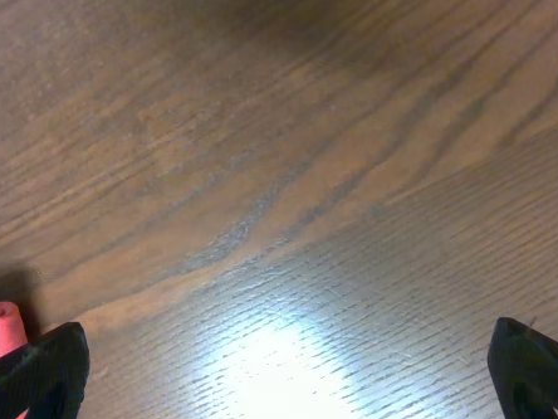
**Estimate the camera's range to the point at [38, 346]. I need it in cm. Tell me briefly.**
8.0 cm.

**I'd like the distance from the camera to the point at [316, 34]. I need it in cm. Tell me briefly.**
21.4 cm.

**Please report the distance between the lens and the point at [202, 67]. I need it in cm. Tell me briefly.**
About 22.0 cm.

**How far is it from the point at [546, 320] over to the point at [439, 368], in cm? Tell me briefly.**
Best guess: 6.4 cm.

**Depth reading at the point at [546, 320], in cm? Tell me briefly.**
Somewhere near 22.3 cm.

